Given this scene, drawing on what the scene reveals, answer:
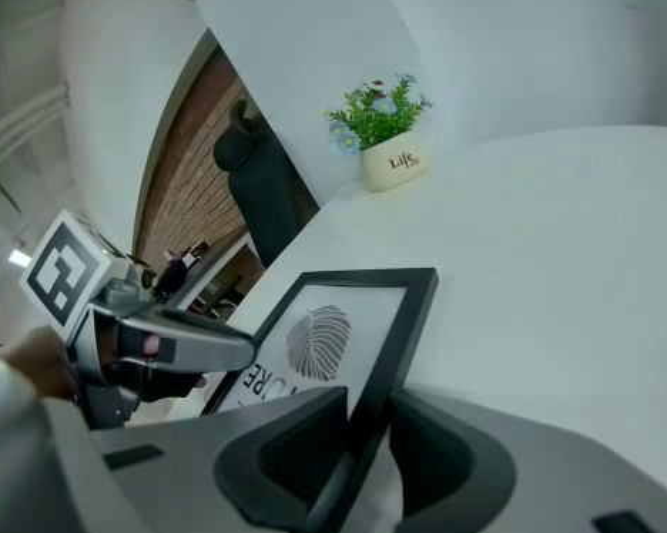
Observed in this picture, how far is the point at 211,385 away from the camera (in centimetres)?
20.6

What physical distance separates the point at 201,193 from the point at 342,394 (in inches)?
59.41

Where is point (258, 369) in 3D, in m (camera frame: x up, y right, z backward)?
(-0.088, -0.067, -0.175)

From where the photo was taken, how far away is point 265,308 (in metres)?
0.270

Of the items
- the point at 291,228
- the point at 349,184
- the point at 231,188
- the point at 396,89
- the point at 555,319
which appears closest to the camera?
the point at 555,319

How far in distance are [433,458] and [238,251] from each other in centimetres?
137.2

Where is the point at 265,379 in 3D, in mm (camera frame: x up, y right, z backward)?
(-89, -57, -160)

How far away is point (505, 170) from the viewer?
222 mm

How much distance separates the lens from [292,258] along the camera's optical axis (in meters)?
0.347

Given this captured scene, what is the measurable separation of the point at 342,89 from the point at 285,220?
426mm

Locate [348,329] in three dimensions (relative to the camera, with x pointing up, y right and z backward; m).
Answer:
(-0.045, 0.010, -0.150)

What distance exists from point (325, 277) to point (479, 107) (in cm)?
43.4

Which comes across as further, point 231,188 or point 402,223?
point 231,188

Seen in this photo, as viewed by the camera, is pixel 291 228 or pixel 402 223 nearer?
pixel 402 223

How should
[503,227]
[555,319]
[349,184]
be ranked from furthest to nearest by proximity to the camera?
[349,184], [503,227], [555,319]

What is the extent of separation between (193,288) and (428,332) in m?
1.093

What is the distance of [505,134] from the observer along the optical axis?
31.0 cm

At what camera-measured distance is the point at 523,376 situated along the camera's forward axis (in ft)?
0.233

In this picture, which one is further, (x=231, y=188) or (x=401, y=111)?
(x=231, y=188)

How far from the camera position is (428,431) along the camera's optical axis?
0.064 meters

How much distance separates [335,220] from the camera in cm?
38.0

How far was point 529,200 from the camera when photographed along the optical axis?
0.515 ft

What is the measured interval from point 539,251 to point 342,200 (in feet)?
1.279
